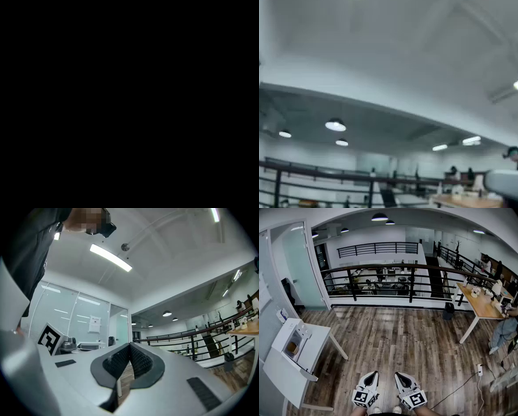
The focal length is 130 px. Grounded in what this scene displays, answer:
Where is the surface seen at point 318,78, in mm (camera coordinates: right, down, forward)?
(-1104, -448, 2093)

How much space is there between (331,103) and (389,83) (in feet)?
11.371

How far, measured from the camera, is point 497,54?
2.497 m

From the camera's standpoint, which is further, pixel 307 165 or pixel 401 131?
pixel 401 131

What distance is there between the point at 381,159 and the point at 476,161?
5144 mm

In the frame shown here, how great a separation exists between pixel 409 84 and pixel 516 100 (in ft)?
12.419

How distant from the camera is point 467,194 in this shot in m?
1.687

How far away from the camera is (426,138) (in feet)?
24.457

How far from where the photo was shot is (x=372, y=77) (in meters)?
2.394

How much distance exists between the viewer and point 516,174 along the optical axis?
8.1 cm

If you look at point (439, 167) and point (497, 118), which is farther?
point (439, 167)

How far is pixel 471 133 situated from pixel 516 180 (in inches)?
128.81

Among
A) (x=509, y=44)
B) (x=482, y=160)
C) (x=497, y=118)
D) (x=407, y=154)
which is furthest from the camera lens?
(x=407, y=154)

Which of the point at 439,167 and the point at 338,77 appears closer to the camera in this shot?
the point at 338,77

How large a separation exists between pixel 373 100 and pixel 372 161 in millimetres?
5311

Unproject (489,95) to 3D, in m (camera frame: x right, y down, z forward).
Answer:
(3.160, -0.442, 3.628)

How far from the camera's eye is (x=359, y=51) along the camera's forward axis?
100.98 inches

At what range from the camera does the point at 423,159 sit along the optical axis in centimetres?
739.6

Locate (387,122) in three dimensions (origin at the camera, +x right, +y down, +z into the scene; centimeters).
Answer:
(-2.9, 89.1, 633.2)

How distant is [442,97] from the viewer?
109.14 inches

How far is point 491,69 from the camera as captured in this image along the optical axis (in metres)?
2.881

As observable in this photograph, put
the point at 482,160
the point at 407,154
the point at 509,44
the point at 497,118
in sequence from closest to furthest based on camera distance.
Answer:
the point at 509,44
the point at 497,118
the point at 482,160
the point at 407,154

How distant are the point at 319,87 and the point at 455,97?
274.3cm
